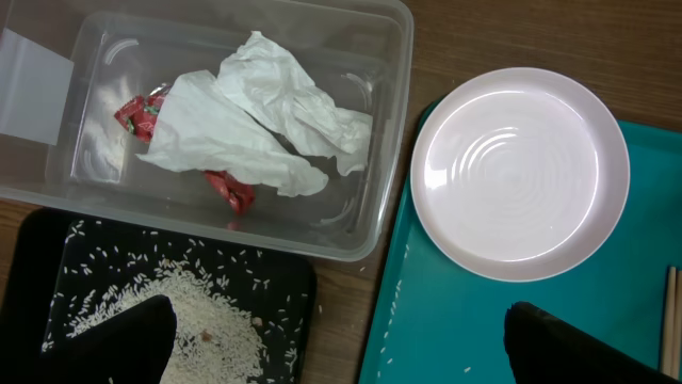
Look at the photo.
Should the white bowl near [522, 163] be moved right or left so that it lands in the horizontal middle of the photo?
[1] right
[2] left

2

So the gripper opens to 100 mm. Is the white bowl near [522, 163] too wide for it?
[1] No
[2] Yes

2

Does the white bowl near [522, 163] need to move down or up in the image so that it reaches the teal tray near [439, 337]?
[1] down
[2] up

1

